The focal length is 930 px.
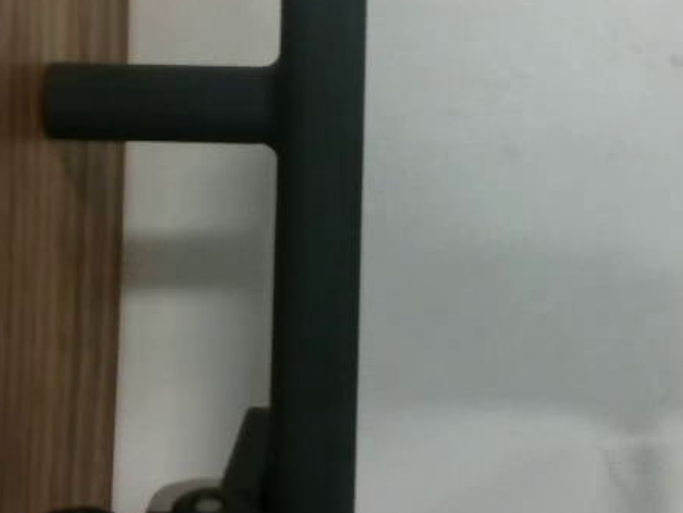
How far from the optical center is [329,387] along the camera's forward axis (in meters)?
0.130

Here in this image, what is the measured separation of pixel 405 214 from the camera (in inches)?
9.04

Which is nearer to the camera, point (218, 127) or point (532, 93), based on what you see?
point (218, 127)

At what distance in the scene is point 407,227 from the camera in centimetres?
22.9

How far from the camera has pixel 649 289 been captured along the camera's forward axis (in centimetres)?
22.7

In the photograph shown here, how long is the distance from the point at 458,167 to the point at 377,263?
31mm

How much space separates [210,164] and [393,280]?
54 millimetres

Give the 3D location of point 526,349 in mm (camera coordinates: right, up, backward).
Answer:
(44, -23, -226)

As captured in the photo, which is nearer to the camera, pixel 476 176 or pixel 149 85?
pixel 149 85

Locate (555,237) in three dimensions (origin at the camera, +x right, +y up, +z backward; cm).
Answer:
(5.2, 0.5, -22.8)

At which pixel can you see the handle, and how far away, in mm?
(320, 203), 132 mm

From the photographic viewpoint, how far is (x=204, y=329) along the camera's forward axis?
0.230m

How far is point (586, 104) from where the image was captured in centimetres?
23.0

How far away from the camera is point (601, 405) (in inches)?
8.86

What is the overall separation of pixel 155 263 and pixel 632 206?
11.7 centimetres

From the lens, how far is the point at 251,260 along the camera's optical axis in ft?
0.756

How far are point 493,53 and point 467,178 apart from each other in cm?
3.2

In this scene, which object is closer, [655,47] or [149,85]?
[149,85]
